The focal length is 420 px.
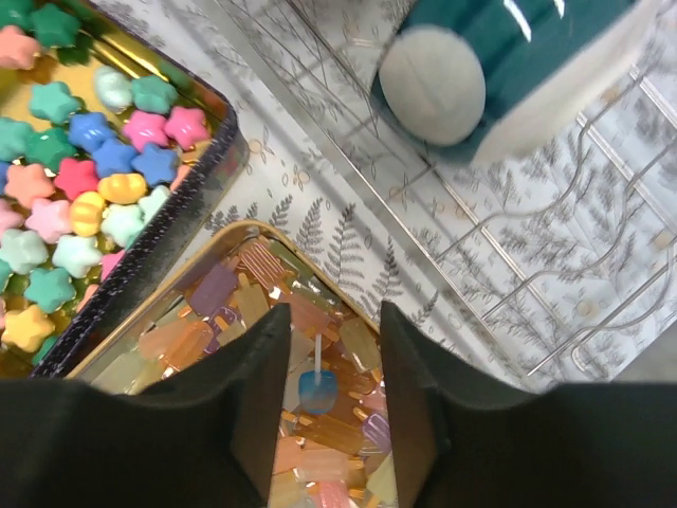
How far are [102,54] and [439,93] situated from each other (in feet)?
0.653

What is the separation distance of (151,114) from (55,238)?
0.083 m

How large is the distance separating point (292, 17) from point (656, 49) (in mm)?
238

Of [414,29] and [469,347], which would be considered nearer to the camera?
[414,29]

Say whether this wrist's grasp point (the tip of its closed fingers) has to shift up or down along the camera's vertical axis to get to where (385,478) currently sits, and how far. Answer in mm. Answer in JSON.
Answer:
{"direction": "down", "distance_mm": 96}

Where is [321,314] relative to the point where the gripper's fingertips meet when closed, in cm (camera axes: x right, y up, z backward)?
(-0.8, -1.1, -7.2)

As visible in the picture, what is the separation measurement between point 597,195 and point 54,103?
319mm

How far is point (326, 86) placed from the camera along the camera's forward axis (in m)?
0.251

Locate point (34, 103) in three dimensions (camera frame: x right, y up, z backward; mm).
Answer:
(-161, 82, -217)

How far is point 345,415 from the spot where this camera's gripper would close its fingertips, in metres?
0.094

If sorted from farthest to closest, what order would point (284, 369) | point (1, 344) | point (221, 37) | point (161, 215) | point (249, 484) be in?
point (221, 37) → point (1, 344) → point (161, 215) → point (284, 369) → point (249, 484)

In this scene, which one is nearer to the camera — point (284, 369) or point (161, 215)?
point (284, 369)

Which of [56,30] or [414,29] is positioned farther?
[56,30]

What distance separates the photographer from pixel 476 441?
0.049 m

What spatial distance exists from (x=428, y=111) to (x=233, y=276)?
5.04 inches

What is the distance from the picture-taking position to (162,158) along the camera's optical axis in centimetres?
22.0

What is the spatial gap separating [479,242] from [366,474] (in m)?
0.146

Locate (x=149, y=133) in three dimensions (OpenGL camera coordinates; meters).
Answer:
(-0.102, 0.067, -0.223)

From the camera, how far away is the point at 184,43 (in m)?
0.247

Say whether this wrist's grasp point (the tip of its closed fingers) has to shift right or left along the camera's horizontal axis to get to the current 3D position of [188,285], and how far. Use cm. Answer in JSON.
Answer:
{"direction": "left", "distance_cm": 7.6}

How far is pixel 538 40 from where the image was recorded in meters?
0.124

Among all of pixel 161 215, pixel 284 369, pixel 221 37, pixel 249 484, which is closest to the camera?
pixel 249 484

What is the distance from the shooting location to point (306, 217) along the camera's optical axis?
0.243m

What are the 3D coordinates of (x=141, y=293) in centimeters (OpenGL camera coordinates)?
(-10.2, -1.8, -21.3)

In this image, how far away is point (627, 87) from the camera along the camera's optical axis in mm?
266

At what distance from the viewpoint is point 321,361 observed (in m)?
0.220

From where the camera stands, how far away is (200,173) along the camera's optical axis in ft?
0.629
